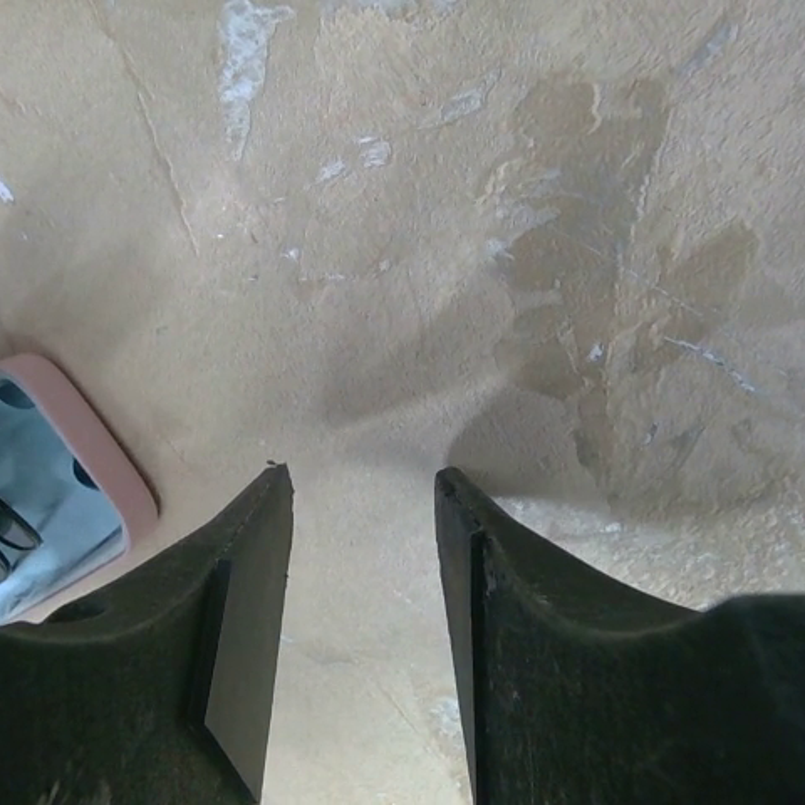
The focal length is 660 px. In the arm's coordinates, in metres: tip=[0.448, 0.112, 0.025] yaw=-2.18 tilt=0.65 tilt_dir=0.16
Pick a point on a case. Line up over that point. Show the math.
Case: at (10, 418)
Where the gripper would land: (384, 462)
Offset right in the image ≈ -0.117 m
Offset up in the image ≈ -0.007 m (measured parallel to the ground, though from here the point appears above the landing spot)
Image right, in the arm's axes = (cos(yaw), sin(yaw)) = (cos(-2.18), sin(-2.18)) = (-0.572, -0.820)
Image up, in the arm's axes = (-sin(yaw), cos(yaw)) = (0.820, -0.572)
Move = offset right * image right + offset up * image up = -0.117 * (-0.572, -0.820) + (-0.007) * (0.820, -0.572) = (0.061, 0.100) m
Goal = tip + move = (0.448, 0.112) + (0.061, 0.100) = (0.509, 0.212) m
Length of the move = sqrt(0.061^2 + 0.100^2) = 0.117 m
Lined up to begin with (within 0.02 m)? 0.117 >= 0.02, so no
